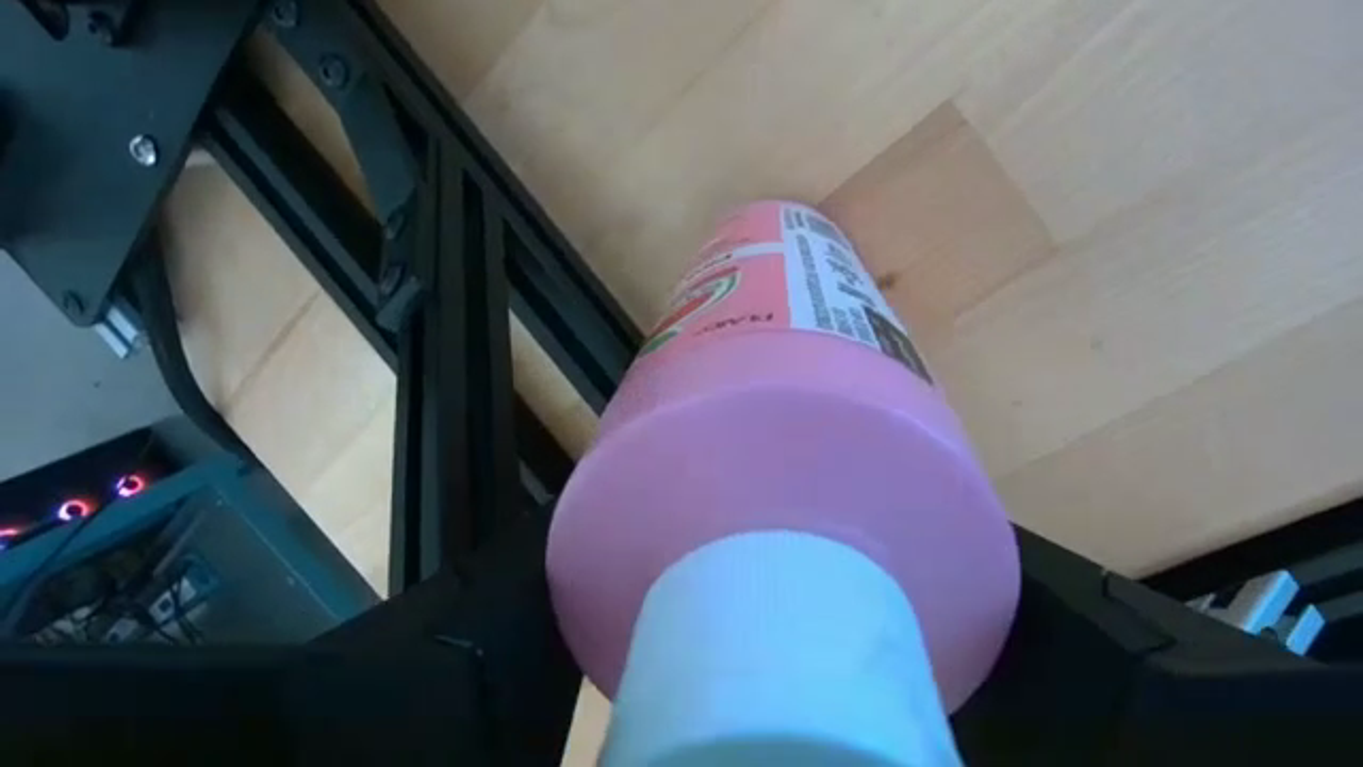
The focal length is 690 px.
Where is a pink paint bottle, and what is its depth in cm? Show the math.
Location: (782, 546)
Edges: (569, 483), (987, 483)
Apparent size = 987 - 569 = 418 px
True size ~ 4.3 cm
Distance from the camera = focal length * true size / apparent size = 690 * 4.3 / 418 = 7.1 cm
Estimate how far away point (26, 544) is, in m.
1.27
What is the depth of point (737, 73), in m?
0.18
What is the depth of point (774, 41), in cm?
17.7
